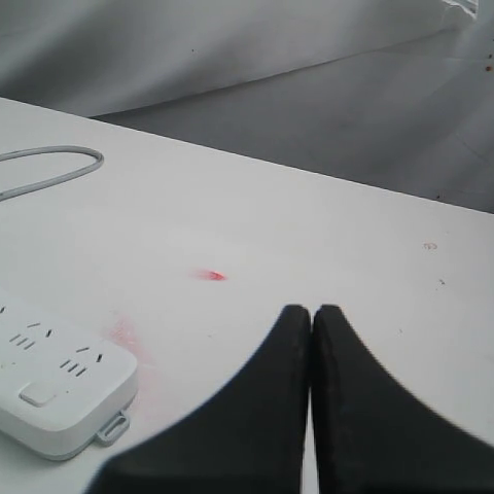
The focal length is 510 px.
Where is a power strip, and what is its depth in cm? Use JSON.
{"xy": [57, 386], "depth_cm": 27.6}
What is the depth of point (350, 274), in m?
0.49
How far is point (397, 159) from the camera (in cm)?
98.3
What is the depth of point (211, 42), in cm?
94.5
